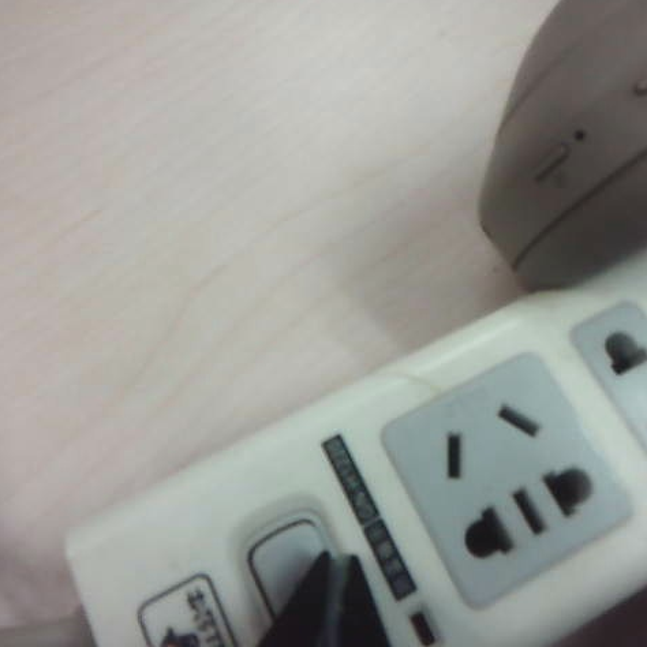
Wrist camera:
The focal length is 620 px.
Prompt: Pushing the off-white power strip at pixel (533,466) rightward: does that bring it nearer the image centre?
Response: no

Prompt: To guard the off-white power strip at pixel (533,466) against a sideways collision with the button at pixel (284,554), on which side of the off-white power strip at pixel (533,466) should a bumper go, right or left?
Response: left

